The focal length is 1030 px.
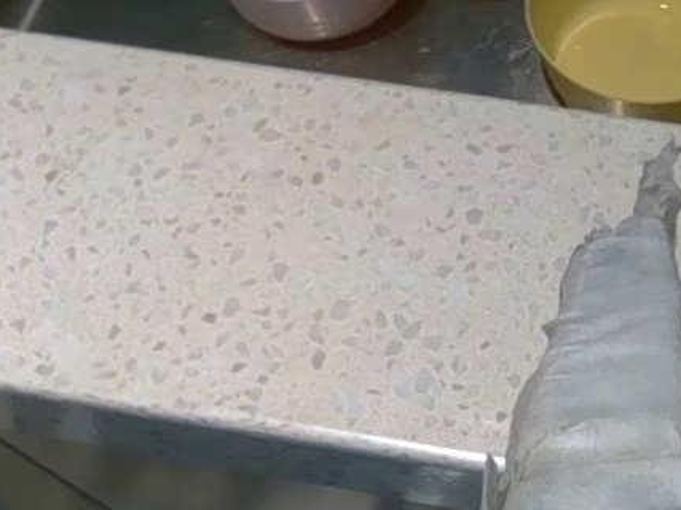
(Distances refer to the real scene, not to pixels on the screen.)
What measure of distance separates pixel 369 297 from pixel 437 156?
0.042 metres

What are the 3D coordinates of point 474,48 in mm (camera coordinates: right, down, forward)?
(73, -111, 558)

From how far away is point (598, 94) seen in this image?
480mm

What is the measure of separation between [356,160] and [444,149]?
22mm

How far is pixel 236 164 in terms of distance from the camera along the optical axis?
273 mm

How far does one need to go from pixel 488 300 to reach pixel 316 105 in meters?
0.073

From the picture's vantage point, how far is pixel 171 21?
0.601 metres

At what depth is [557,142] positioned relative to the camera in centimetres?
25.9

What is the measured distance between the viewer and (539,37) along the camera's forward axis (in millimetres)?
518

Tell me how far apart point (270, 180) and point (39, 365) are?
0.069 m

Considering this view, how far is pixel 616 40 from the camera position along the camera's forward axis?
528mm

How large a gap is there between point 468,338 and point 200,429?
64 mm

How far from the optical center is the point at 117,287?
263 millimetres

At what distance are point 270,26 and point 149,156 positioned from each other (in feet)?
0.971

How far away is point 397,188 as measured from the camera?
10.28 inches

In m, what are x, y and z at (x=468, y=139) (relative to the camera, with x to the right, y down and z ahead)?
(0.033, -0.030, 0.264)

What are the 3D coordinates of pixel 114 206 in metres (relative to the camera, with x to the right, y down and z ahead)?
(-0.054, -0.012, 0.274)

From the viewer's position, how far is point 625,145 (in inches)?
10.01
